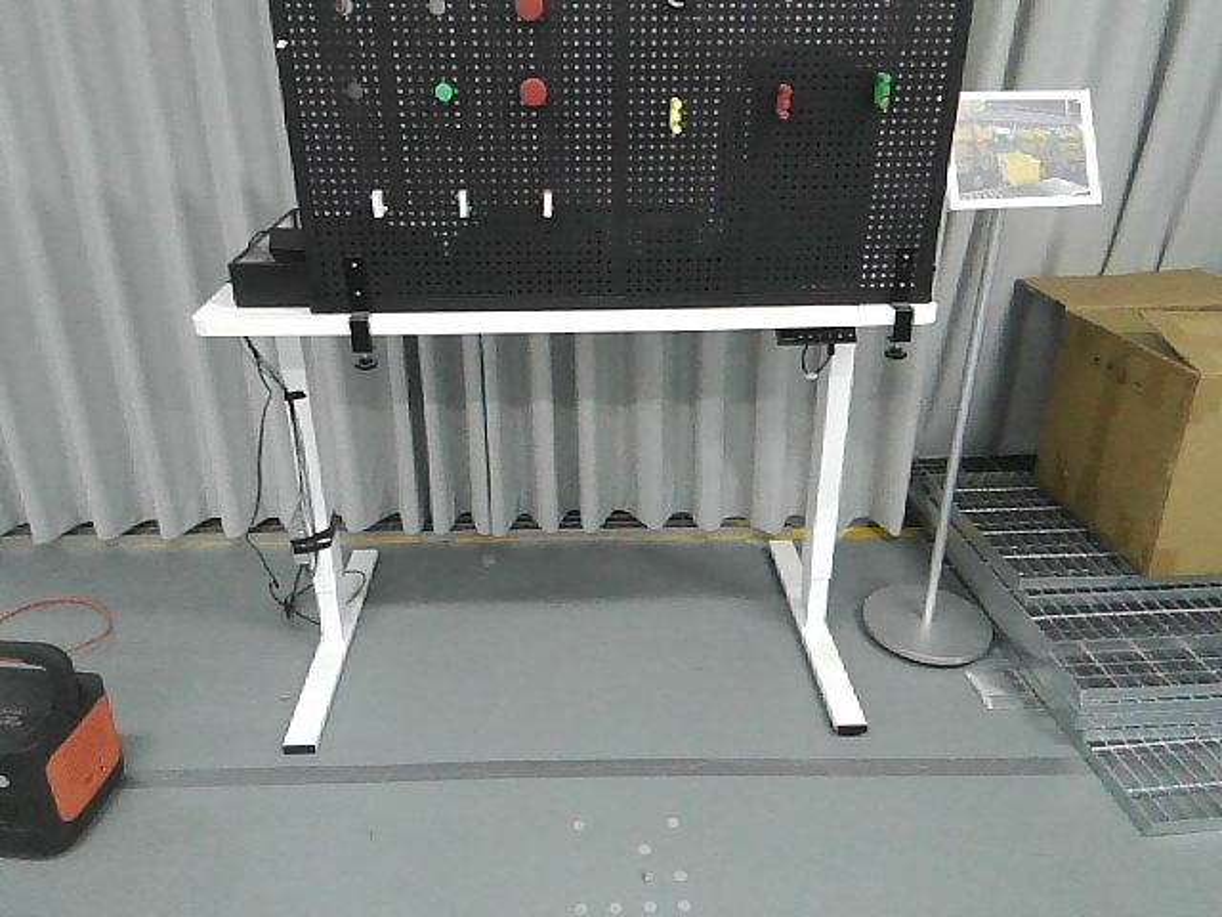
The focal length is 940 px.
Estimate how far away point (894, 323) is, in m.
1.506
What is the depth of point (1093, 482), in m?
2.060
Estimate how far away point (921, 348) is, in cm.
226.0
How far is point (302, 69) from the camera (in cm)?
134.4
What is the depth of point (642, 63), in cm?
135.0
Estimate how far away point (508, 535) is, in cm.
240.3
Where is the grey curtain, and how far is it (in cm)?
(136, 134), 208.6 cm
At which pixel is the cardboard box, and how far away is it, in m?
(1114, 384), 1.952 m
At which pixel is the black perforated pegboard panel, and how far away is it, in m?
(476, 153), 1.371 m
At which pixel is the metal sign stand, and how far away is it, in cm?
(1009, 149), 166.2 cm
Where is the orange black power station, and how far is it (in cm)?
(71, 759), 154.4 cm
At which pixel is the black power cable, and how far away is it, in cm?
(316, 537), 193.2 cm
